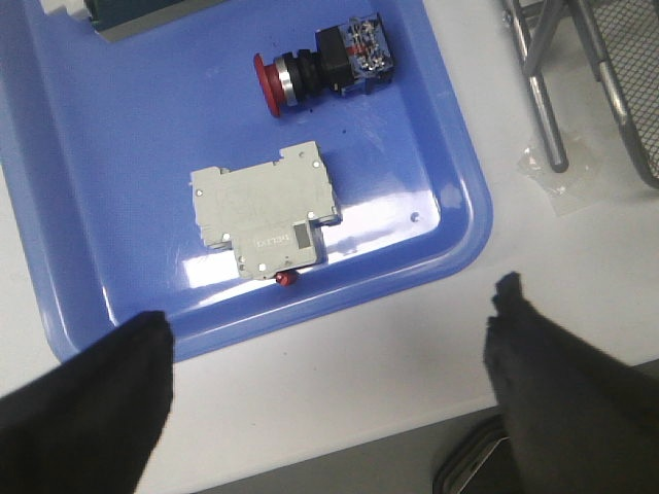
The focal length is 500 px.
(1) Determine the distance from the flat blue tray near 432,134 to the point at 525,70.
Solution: 6.6 centimetres
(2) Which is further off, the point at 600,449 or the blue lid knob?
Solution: No blue lid knob in view, so I can't say.
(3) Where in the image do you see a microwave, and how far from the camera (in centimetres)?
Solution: I don't see a microwave.
